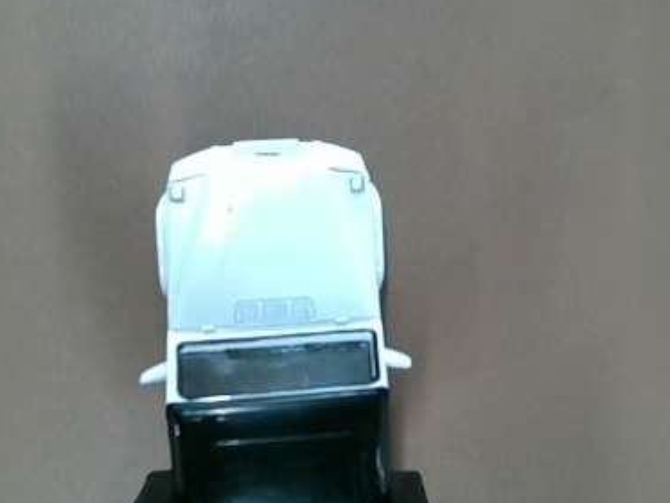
**Question:** how about pixel column 383, row 191, is it farther than 100 mm from the camera
**Answer:** Yes.

**Question:** how about pixel column 530, row 54, is it farther than 300 mm from the camera
**Answer:** No.

**Question:** how about pixel column 466, row 455, is it farther than 100 mm from the camera
**Answer:** Yes.

